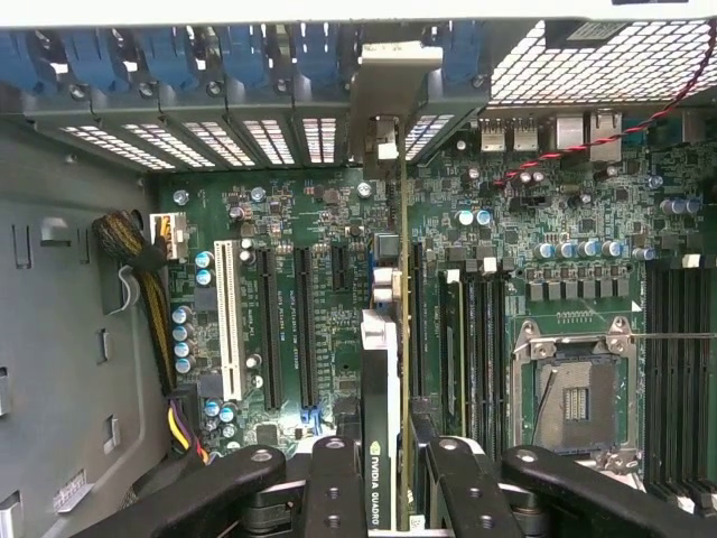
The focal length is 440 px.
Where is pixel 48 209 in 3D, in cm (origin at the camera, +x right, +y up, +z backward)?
(-10.9, 2.3, -15.4)

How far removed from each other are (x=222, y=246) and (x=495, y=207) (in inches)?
6.03

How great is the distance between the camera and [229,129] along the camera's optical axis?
158 mm

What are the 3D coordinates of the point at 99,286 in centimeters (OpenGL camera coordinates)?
(-11.0, -0.5, -18.6)

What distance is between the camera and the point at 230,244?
0.759 feet

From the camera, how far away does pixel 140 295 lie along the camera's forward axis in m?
0.224

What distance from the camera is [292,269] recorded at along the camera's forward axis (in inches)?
9.73

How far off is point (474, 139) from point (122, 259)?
0.185m

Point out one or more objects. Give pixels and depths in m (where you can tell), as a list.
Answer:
- gpu [382,348]
- processor socket [571,392]: 0.261 m

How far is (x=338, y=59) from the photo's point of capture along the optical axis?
126 millimetres

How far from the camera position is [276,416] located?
0.825 feet

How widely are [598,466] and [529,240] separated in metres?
0.141

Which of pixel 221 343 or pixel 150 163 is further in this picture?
pixel 221 343

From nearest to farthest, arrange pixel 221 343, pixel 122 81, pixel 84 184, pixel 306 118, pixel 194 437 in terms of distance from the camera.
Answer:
pixel 122 81, pixel 306 118, pixel 84 184, pixel 194 437, pixel 221 343

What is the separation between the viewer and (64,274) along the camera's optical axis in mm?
162

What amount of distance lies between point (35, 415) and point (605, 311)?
0.280 metres

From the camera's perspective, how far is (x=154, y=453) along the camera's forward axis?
230 millimetres
